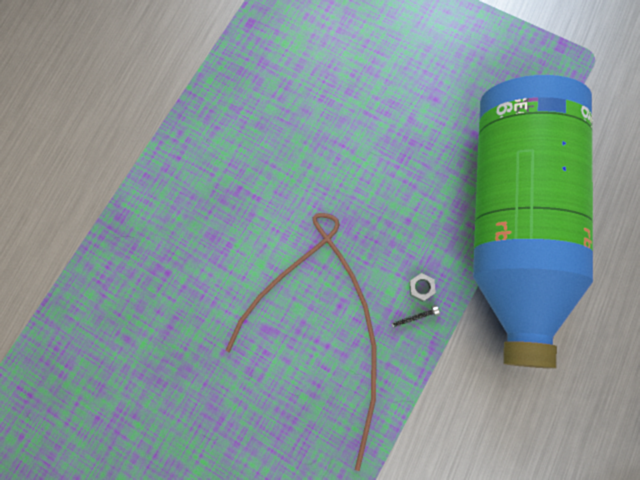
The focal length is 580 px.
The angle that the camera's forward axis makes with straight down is 14 degrees.
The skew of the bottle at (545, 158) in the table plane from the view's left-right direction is 84 degrees.
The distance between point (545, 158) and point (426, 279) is 108 millimeters.
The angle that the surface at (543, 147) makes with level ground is 7 degrees.
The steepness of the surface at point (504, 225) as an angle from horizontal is 42 degrees.
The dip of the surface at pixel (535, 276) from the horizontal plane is 34 degrees.
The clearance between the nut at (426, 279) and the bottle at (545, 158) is 27 millimeters.
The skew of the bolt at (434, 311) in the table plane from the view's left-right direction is 18 degrees.
